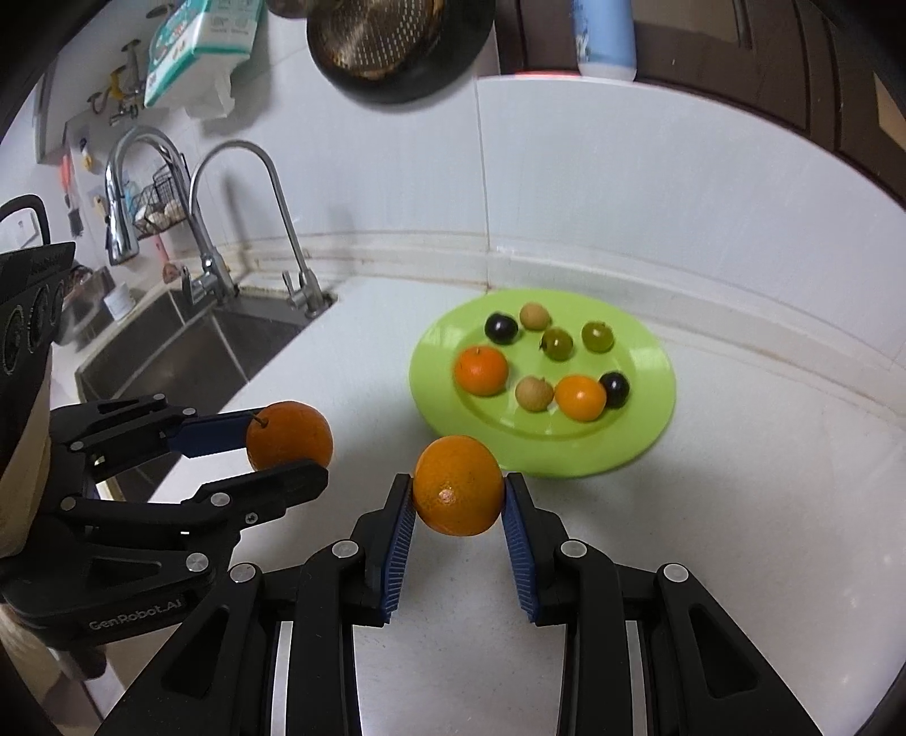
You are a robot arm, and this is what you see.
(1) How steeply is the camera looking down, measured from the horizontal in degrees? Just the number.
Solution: 41
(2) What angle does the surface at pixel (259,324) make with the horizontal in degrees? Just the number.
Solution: 1
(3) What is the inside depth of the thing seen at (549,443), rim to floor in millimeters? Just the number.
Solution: 16
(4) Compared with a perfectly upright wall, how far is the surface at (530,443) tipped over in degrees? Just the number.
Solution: 70
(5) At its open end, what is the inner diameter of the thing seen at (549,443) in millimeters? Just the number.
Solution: 198
